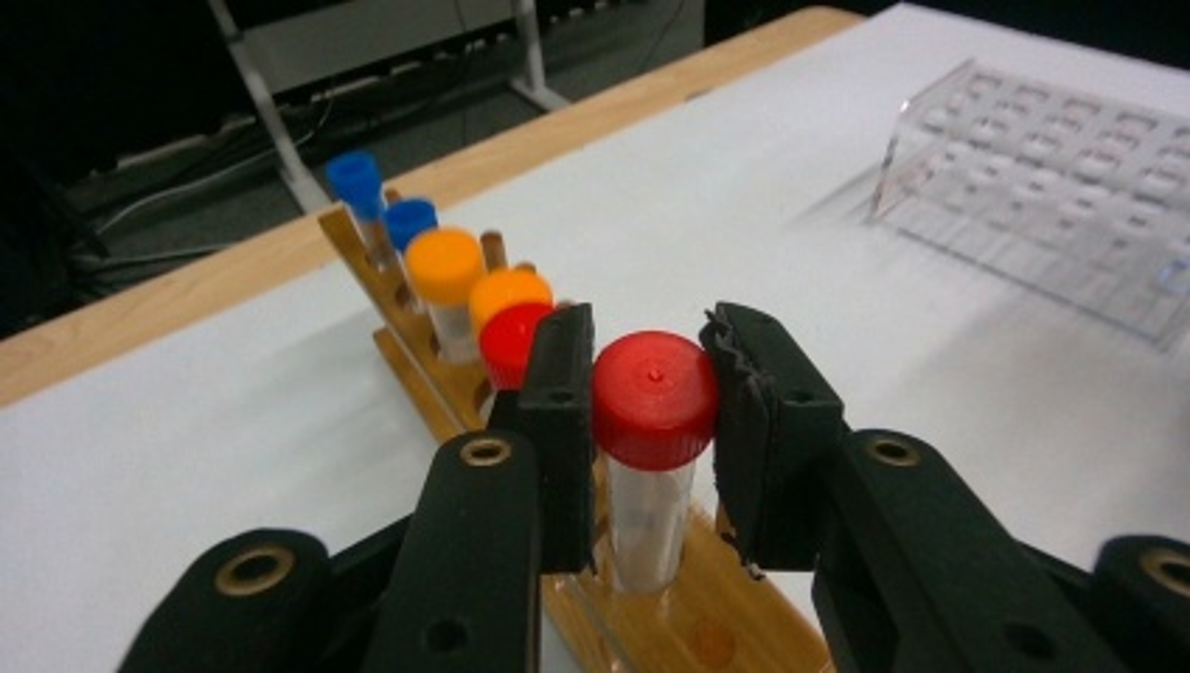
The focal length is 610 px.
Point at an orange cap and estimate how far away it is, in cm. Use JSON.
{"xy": [444, 253], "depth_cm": 16.5}
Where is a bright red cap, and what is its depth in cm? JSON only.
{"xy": [655, 371], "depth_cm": 9.3}
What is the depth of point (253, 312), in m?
0.34
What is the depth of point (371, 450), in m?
0.27
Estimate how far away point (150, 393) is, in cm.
31.0
